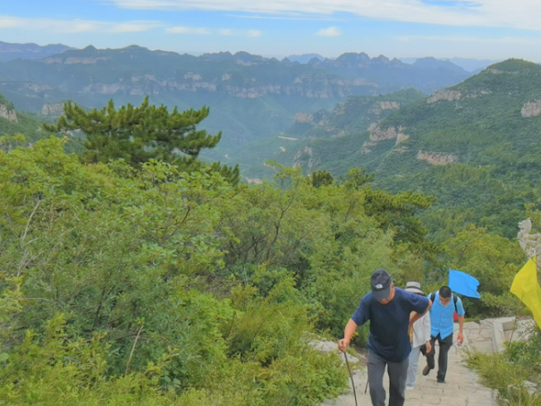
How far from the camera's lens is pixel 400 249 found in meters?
14.5

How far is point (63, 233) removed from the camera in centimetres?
447

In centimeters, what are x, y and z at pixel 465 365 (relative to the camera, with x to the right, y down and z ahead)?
(352, 294, 796)

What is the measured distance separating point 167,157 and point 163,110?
1.81m

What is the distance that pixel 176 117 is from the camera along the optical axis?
1550 cm

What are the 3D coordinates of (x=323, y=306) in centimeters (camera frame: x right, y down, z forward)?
(95, 183, 811)

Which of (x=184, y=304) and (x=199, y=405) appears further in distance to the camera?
(x=184, y=304)

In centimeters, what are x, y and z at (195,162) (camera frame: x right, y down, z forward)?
(-236, -132, 1523)

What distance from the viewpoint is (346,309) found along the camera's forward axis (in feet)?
27.1

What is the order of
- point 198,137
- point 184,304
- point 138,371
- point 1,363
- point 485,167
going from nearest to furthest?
point 1,363, point 138,371, point 184,304, point 198,137, point 485,167

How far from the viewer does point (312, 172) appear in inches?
933

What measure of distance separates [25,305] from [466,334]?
9.98m

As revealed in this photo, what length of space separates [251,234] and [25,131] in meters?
62.4

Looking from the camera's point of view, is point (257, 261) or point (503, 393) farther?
point (257, 261)

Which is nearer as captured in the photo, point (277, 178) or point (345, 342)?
point (345, 342)

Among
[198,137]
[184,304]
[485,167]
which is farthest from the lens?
[485,167]

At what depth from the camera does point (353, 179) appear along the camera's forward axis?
24043 mm

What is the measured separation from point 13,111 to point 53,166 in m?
76.7

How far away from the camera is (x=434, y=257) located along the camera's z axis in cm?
2028

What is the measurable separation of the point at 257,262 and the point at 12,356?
558 centimetres

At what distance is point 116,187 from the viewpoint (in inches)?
255

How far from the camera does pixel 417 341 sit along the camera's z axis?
5655mm

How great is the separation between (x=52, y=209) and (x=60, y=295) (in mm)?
1518
